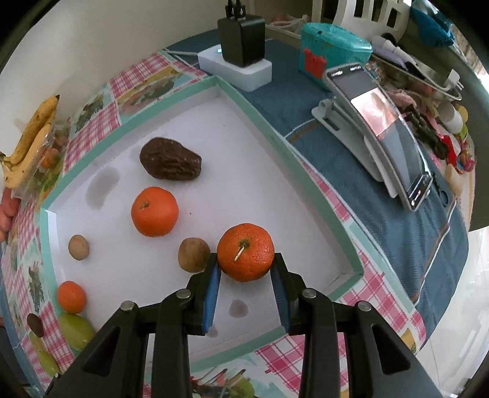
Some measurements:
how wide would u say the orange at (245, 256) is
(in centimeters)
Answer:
Approx. 3.3 cm
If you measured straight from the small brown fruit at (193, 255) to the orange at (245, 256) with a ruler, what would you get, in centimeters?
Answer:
Approx. 4.0 cm
